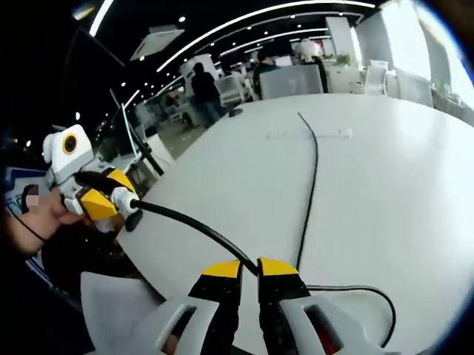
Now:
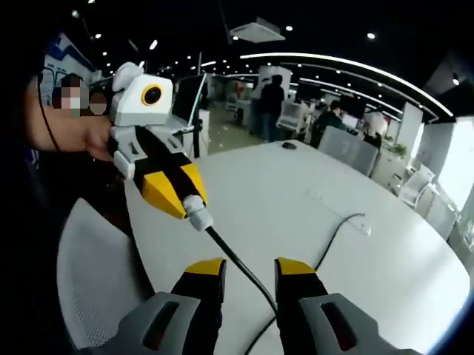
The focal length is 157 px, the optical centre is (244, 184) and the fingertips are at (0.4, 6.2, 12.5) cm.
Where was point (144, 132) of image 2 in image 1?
[80, 174]
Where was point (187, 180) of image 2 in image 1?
[111, 181]
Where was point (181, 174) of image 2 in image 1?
[107, 180]
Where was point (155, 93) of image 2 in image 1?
[71, 141]
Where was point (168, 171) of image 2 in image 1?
[97, 185]
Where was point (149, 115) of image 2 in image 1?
[78, 159]
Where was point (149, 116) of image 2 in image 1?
[78, 160]
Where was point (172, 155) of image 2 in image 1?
[101, 174]
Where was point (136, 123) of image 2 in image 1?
[72, 172]
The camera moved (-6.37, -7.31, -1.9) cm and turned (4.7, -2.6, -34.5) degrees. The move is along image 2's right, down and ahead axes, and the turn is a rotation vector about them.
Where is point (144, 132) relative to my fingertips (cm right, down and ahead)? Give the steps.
In image 1: (80, 174)
Lens distortion: too large to triangulate
Estimated depth ≈ 15.1 cm
Right of the camera ≈ -11.9 cm
Down from the camera ≈ -6.2 cm
From the fingertips = (right, down, depth) − fingertips = (-11.9, -6.2, 15.1) − (0.4, 6.2, 12.5) = (-12.3, -12.4, 2.6) cm
If I closed now, would that point be between the fingertips? no
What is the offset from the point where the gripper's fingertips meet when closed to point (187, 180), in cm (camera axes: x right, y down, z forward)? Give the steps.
In image 1: (111, 181)
Lens distortion: too large to triangulate
Estimated depth ≈ 13.9 cm
Right of the camera ≈ -5.3 cm
Down from the camera ≈ -0.4 cm
From the fingertips = (right, down, depth) − fingertips = (-5.3, -0.4, 13.9) − (0.4, 6.2, 12.5) = (-5.7, -6.6, 1.4) cm
If I closed now, would that point be between the fingertips? no
